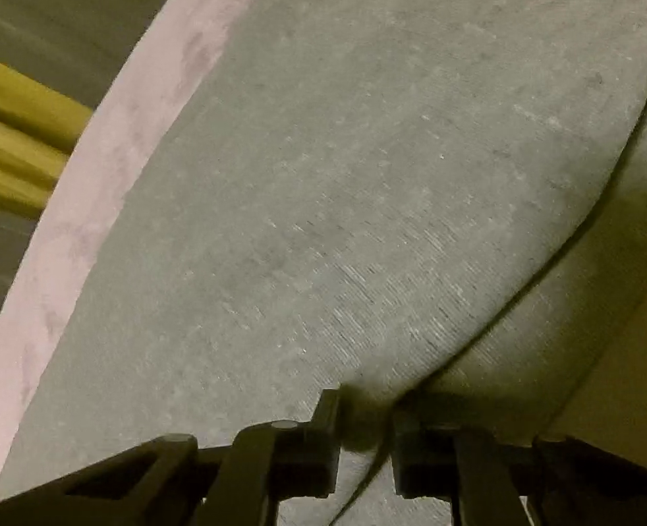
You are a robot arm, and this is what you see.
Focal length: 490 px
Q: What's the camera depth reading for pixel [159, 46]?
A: Approx. 40.8 cm.
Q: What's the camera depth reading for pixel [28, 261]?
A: Approx. 48.3 cm.
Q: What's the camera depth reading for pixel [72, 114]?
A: Approx. 105.6 cm.
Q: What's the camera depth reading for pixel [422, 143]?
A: Approx. 18.3 cm.
